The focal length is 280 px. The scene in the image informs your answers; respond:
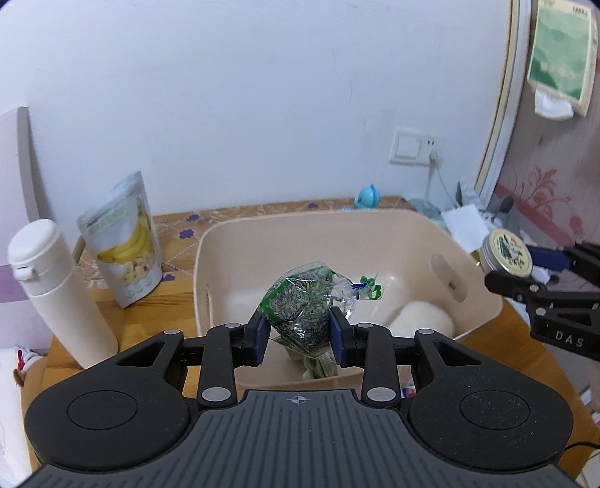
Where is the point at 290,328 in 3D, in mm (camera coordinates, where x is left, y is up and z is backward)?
(4, -39, -131)

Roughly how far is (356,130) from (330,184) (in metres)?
0.136

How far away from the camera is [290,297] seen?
0.445ft

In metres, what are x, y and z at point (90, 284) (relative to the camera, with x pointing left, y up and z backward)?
(0.331, -0.061, -0.353)

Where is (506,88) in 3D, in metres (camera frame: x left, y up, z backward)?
(-0.626, 0.477, -0.567)

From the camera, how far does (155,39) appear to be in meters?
0.329

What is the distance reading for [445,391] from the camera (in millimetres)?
56

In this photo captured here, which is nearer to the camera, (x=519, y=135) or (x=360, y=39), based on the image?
(x=360, y=39)

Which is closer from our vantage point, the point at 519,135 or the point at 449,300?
the point at 449,300

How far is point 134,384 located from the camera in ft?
0.188

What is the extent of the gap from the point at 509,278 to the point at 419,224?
0.207 m

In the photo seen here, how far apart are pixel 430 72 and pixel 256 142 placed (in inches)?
17.42

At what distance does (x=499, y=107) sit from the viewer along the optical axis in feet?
2.017

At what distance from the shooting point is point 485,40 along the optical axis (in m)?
0.475

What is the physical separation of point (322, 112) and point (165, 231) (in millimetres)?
381

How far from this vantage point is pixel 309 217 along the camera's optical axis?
33.5 centimetres

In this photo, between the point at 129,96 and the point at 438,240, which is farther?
the point at 129,96

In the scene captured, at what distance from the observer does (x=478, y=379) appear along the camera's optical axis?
58 millimetres

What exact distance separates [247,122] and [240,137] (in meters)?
0.031

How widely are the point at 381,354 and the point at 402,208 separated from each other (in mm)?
609

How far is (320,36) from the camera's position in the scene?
0.414 meters

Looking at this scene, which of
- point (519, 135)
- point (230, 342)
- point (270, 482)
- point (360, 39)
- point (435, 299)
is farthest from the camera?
point (519, 135)

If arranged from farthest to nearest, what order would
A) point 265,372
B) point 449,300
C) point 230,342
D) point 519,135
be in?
point 519,135 → point 449,300 → point 265,372 → point 230,342
